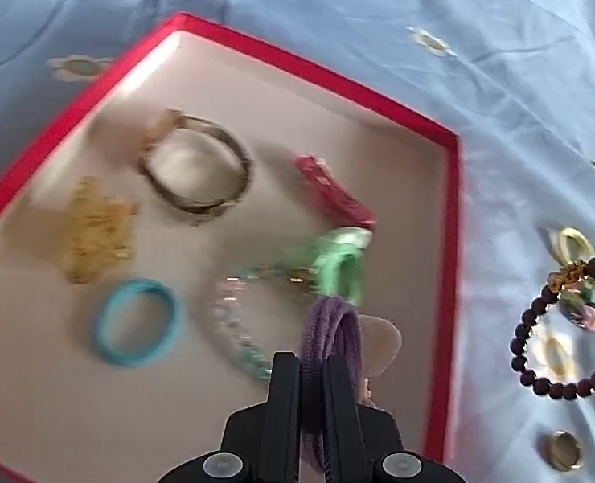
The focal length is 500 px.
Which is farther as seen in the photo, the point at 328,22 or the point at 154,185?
the point at 328,22

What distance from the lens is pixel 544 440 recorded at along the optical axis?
220mm

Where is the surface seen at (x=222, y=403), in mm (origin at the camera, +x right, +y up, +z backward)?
(-30, -65, -190)

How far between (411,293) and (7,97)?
24.8 centimetres

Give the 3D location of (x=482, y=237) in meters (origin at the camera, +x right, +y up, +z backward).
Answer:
(0.120, 0.003, -0.305)

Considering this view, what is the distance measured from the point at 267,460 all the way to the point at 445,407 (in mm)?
137

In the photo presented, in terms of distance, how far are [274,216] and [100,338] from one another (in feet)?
0.368

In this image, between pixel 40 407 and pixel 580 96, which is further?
pixel 580 96

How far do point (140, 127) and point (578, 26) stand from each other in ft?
1.771

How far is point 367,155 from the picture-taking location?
1.035 ft

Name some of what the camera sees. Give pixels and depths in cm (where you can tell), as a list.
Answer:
- red tray [443, 277]: 25.5 cm
- purple hair tie [330, 329]
- red clip [330, 190]: 27.4 cm
- green hair tie [338, 257]
- blue ring band [134, 329]
- metal watch [195, 173]: 25.8 cm

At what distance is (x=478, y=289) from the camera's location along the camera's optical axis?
277 millimetres

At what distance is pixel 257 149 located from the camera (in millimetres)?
284

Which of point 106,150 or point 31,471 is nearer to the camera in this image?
point 31,471

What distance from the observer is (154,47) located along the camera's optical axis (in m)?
0.288

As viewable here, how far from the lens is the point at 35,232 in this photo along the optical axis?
20.4 centimetres

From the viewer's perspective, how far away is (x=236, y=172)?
0.268 m

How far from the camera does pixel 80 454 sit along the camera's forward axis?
0.158m
